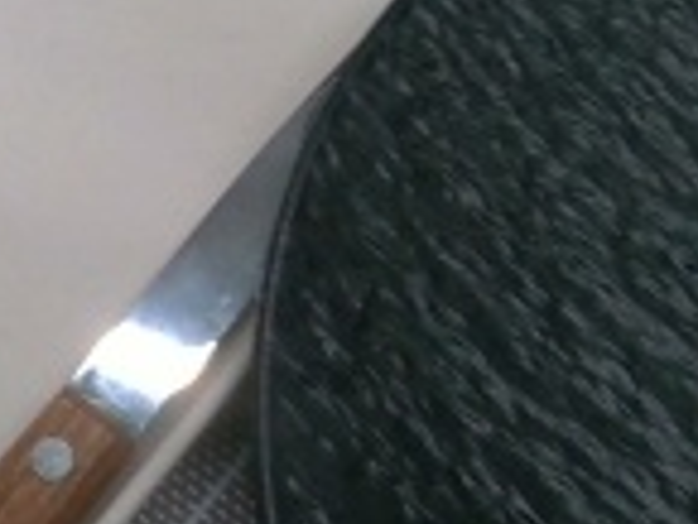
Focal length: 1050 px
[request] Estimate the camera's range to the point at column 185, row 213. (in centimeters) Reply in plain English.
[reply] Measured from the camera, the point at column 185, row 213 is 16.8 cm away.
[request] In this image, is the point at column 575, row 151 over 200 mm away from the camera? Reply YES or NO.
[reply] NO.
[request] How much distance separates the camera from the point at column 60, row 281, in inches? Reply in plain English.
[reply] The distance from the camera to the point at column 60, row 281 is 6.4 in.
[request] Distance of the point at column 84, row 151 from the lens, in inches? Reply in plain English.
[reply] The point at column 84, row 151 has a depth from the camera of 6.7 in.
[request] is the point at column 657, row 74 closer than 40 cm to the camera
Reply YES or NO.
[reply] YES.
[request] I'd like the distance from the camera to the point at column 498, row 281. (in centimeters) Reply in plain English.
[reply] From the viewpoint of this photo, the point at column 498, row 281 is 15.0 cm away.
